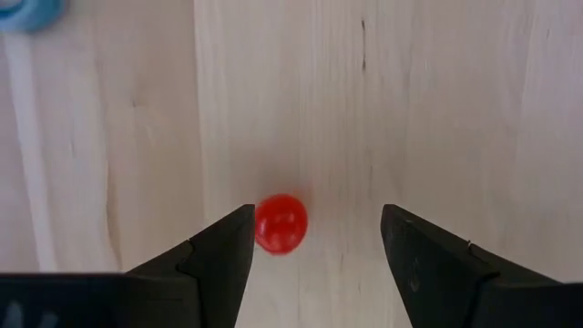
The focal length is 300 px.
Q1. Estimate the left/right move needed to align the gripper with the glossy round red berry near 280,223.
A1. From here, 0.6 in to the left.

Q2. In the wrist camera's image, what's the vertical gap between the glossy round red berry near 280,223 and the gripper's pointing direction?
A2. Go 0.2 in down.

